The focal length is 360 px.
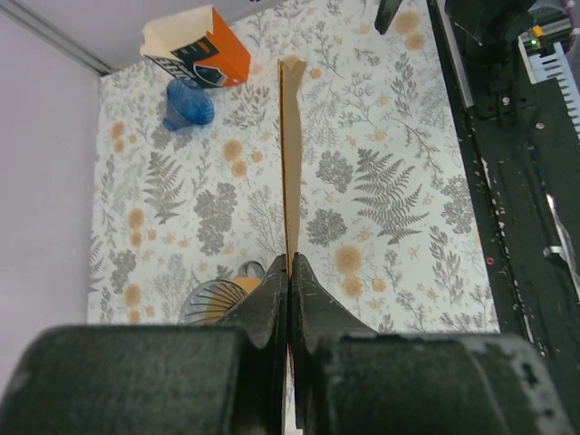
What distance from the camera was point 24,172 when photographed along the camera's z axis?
642 millimetres

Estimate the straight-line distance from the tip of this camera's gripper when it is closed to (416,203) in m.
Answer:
0.396

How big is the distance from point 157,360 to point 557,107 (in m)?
0.571

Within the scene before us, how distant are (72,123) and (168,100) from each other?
0.281 meters

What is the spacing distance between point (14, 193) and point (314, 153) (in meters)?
0.529

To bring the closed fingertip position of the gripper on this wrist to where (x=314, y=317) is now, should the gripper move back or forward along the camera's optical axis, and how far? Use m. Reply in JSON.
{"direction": "back", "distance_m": 0.066}

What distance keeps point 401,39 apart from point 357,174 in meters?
0.231

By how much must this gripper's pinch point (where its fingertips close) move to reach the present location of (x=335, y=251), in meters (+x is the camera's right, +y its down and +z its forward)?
(0.062, 0.030, 0.383)

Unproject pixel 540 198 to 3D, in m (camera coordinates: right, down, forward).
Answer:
(0.309, -0.026, 0.444)

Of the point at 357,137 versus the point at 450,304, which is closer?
the point at 450,304

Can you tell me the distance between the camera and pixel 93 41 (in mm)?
778

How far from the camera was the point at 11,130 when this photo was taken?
634mm

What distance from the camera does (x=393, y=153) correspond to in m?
0.528

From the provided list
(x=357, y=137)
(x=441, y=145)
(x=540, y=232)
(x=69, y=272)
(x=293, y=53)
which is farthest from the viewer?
(x=69, y=272)

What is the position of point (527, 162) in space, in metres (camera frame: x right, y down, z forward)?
(0.302, -0.073, 0.456)

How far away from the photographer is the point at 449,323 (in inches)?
17.99

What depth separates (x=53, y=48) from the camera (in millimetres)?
744

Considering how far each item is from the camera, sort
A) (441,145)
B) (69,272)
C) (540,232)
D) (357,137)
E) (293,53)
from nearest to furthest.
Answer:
(540,232)
(441,145)
(357,137)
(293,53)
(69,272)

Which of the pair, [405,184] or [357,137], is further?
[357,137]

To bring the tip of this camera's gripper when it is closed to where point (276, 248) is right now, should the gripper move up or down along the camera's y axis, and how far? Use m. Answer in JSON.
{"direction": "down", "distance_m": 0.029}

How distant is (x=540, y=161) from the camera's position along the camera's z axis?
45.1 cm

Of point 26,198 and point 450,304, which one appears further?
point 26,198

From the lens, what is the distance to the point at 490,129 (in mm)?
482

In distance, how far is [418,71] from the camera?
21.26 inches

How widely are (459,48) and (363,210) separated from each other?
0.278 m

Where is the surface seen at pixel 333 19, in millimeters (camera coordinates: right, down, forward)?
(67, -347, 615)

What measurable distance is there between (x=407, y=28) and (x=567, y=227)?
37.3 centimetres
